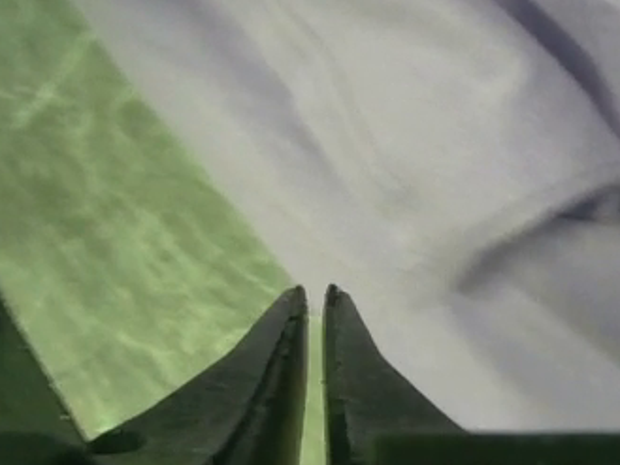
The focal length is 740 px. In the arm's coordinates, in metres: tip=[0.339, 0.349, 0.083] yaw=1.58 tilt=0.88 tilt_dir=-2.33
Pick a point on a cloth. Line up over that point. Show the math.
Cloth: pixel (436, 6)
Spot straight below the gripper: (448, 244)
Gap right in the picture ≈ -0.002 m
Gap up in the picture ≈ 0.057 m
Picture right, in the arm's axes = (cos(yaw), sin(yaw)) = (cos(1.58), sin(1.58)) = (-0.009, 1.000)
Picture up, in the arm's axes = (-sin(yaw), cos(yaw)) = (-1.000, -0.009)
Move = gap right × picture right + gap up × picture up = -0.002 × (-0.009, 1.000) + 0.057 × (-1.000, -0.009) = (-0.057, -0.003) m
Goal = tip + move = (0.339, 0.349) + (-0.057, -0.003) = (0.282, 0.346) m
Distance to move = √((-0.057)² + (-0.003)²) = 0.057 m
Lined up already (within 0.02 m)? 0.057 ≥ 0.02, so no
